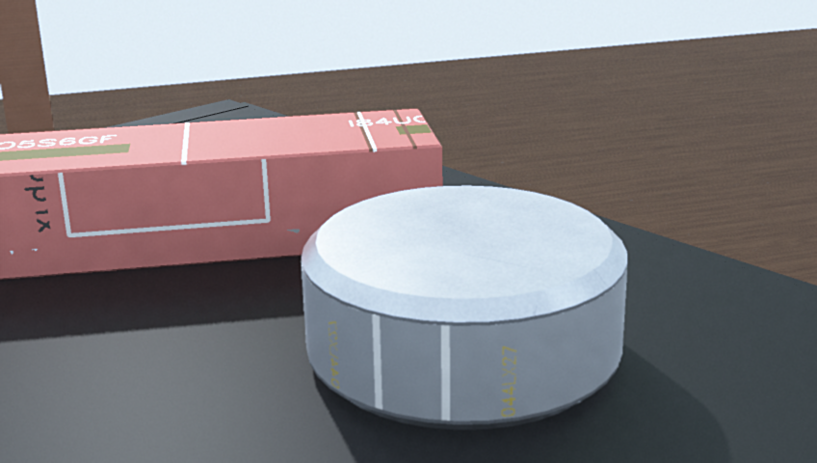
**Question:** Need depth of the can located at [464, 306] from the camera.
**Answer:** 25.2 cm

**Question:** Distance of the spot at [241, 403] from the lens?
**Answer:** 27.9 cm

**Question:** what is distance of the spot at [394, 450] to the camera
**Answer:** 25.8 cm

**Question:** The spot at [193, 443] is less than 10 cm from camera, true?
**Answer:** nope

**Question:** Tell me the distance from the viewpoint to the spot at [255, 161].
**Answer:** 35.1 cm

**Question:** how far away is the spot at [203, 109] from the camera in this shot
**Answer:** 53.6 cm

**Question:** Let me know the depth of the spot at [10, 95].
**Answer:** 328.7 cm

